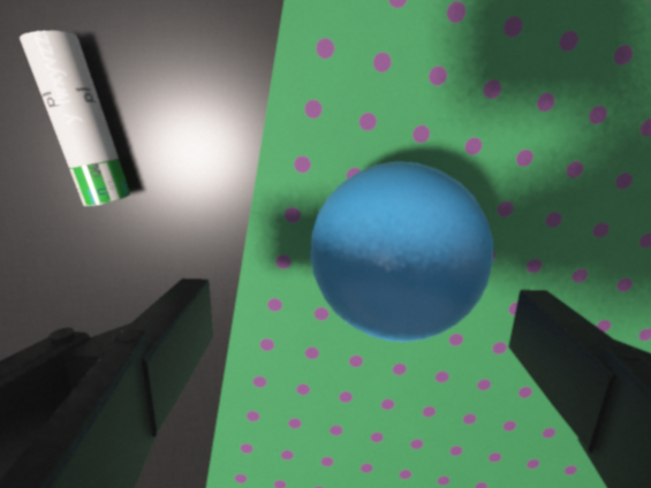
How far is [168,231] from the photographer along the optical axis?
17.5 centimetres

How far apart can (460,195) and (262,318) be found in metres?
0.12

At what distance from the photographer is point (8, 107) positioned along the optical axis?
0.515 feet

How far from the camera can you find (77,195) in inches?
6.68

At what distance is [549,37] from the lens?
0.476 ft

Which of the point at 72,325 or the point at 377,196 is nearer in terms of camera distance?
the point at 377,196

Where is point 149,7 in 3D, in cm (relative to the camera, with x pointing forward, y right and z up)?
(14.4, -7.0, 9.4)

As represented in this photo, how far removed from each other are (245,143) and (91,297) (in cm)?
11.2

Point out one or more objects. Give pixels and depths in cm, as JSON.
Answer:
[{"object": "ball", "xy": [401, 251], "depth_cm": 10.8}, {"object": "battery", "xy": [76, 115], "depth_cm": 14.2}]

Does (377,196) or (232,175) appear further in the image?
(232,175)

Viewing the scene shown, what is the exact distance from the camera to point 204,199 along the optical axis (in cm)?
17.0

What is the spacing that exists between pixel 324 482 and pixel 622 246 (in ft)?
0.68

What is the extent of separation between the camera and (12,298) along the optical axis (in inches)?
7.39

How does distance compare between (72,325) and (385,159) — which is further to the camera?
(72,325)

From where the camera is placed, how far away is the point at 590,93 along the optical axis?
15.2 centimetres

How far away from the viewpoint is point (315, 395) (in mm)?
205

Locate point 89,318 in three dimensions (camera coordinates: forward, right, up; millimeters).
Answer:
(191, -121, -38)

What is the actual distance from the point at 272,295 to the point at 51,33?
0.14 metres
